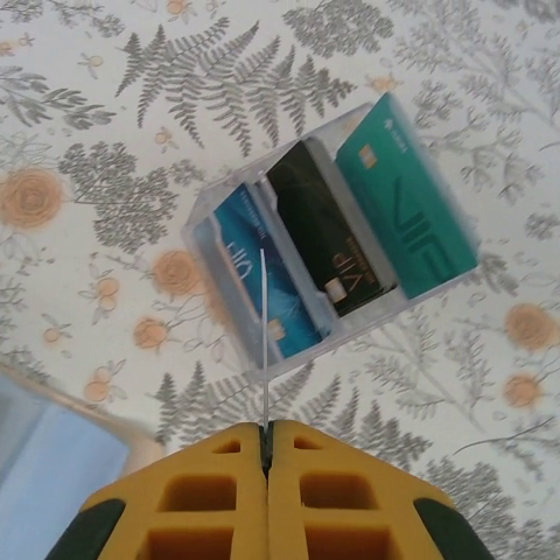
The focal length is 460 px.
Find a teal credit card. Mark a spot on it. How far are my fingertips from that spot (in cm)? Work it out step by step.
Where the fingertips would meet: pixel (267, 446), depth ≈ 9.4 cm
Teal credit card: pixel (397, 186), depth ≈ 22.6 cm
Ahead = object depth − fingertip depth = 22.6 − 9.4 = 13.2 cm
Right of the fingertips ≈ 6.5 cm
Down from the fingertips ≈ -8.0 cm
Distance = √(ahead² + right² + down²) = √(13.2² + 6.5² + (-8.0)²) = 16.7 cm
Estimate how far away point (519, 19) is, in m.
0.32
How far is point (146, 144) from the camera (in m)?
0.30
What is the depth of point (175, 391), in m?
0.27
